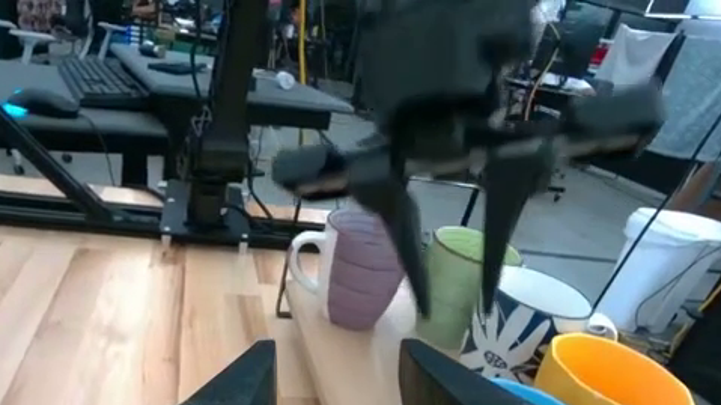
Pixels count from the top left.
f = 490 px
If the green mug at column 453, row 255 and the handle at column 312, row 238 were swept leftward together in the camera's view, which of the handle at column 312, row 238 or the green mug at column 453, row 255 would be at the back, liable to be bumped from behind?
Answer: the green mug
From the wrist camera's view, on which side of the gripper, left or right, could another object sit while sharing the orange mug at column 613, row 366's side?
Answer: right
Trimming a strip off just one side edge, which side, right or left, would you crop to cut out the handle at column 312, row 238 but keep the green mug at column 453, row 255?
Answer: left
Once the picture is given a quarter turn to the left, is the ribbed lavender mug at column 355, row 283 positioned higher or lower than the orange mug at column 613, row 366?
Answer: lower
